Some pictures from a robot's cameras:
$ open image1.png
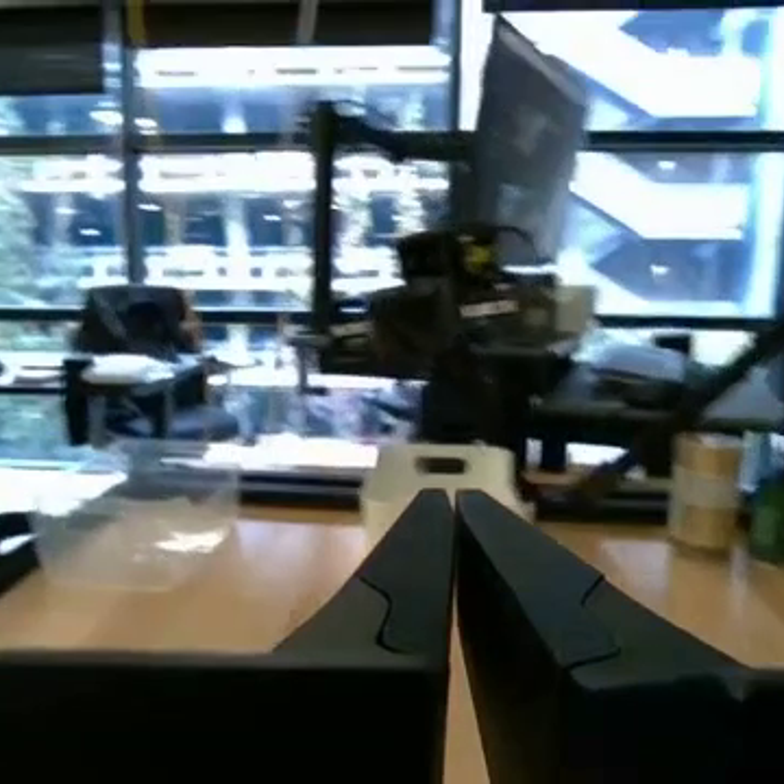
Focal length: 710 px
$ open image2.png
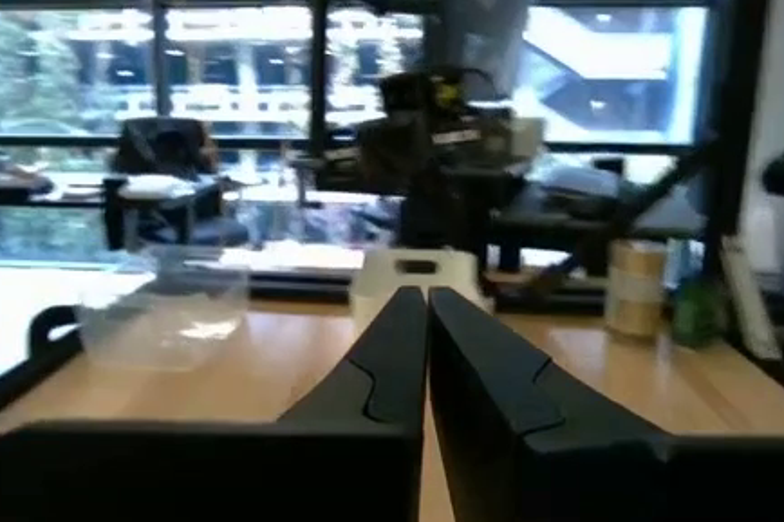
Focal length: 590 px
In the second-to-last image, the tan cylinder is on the right.
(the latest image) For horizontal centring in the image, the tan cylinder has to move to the left.
